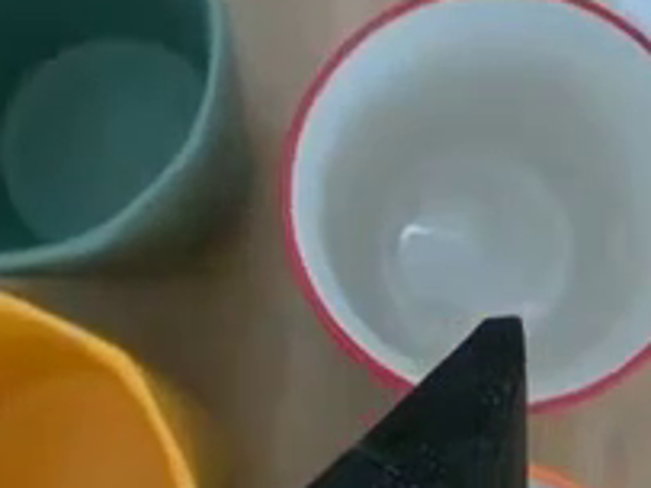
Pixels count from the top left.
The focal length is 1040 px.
Which is farther out, pixel (177, 402) or pixel (194, 110)?
[A] pixel (177, 402)
[B] pixel (194, 110)
[B]
How distant is pixel (517, 435) from pixel (354, 274)?
[A] 74mm
[B] 123mm
[C] 344mm
[D] 206mm
[B]
What's the range from the camera to pixel (517, 435)?
[A] 85mm
[B] 39mm
[A]
I want to know how far pixel (405, 123) is from the camera.
[A] 21mm
[B] 98mm
[C] 211mm
[D] 45mm
[C]
